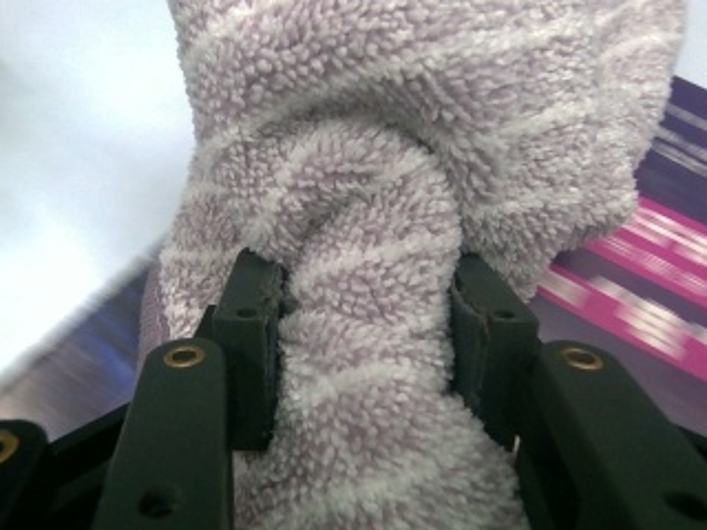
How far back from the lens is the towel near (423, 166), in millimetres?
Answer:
83 mm
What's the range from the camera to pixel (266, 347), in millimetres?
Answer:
72 mm
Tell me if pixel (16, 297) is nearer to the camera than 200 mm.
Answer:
yes
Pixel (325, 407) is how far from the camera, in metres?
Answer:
0.073 m
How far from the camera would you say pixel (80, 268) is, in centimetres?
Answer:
12.8 cm
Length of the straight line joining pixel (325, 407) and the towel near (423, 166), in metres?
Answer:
0.043 m
